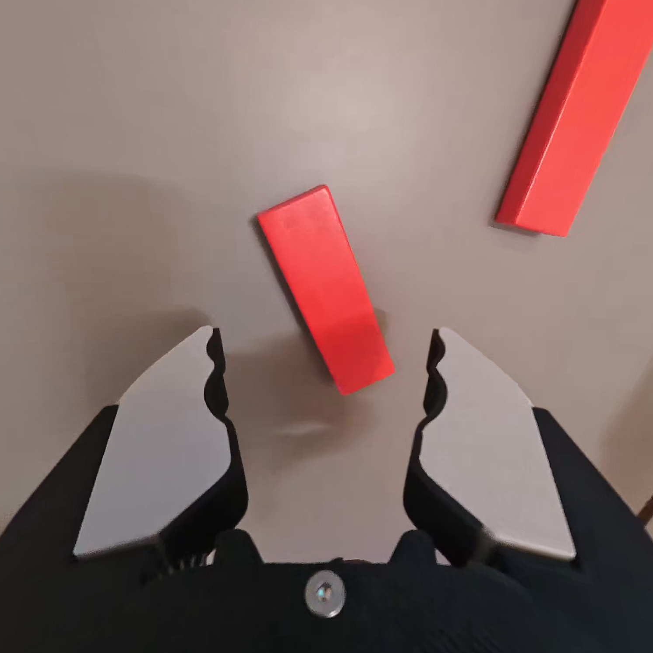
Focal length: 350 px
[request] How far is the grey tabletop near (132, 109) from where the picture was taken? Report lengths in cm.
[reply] I'd say 12.7 centimetres.
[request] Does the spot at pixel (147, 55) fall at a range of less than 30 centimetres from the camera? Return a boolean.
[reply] true
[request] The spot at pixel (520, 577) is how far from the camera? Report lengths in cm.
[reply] The depth is 5.3 centimetres.
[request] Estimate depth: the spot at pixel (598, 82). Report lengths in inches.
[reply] About 5.6 inches.
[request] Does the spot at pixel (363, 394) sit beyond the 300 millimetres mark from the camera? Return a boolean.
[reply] false
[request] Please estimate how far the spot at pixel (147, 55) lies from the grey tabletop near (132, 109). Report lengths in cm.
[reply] Just about 1.7 centimetres.
